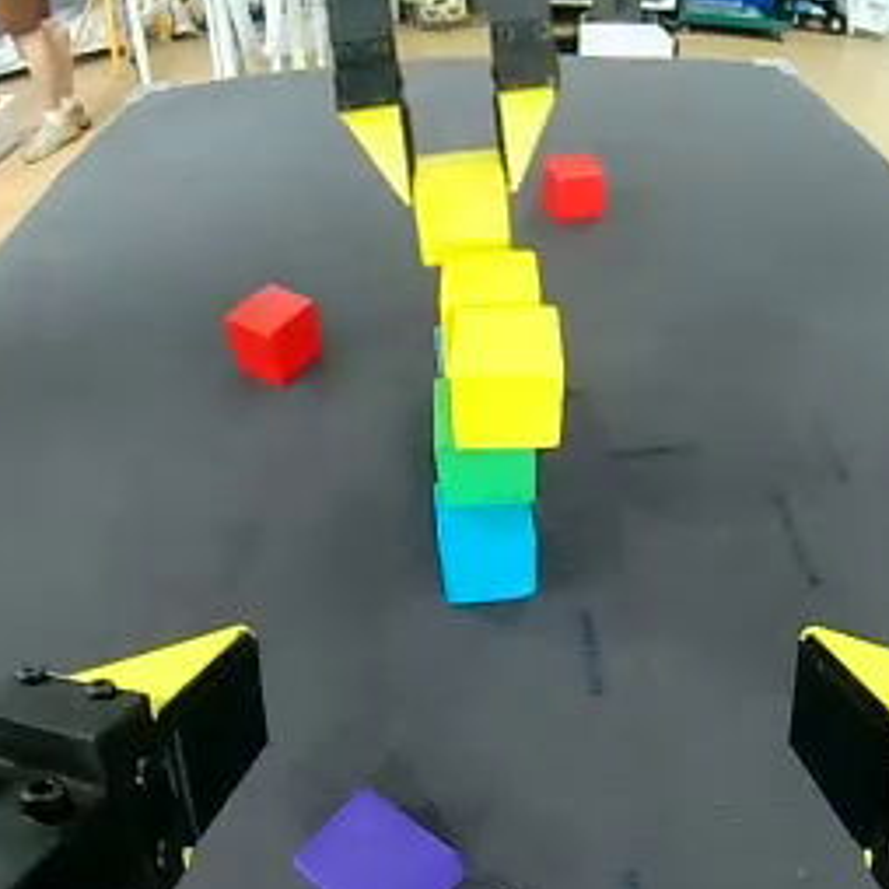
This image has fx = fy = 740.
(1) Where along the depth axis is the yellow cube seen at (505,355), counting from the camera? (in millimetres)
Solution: Approx. 200 millimetres
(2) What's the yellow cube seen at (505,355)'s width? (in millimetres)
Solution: Approx. 31 millimetres
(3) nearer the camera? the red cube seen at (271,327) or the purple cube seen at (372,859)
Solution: The purple cube
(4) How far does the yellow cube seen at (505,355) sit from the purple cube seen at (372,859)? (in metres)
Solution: Approx. 0.137 metres
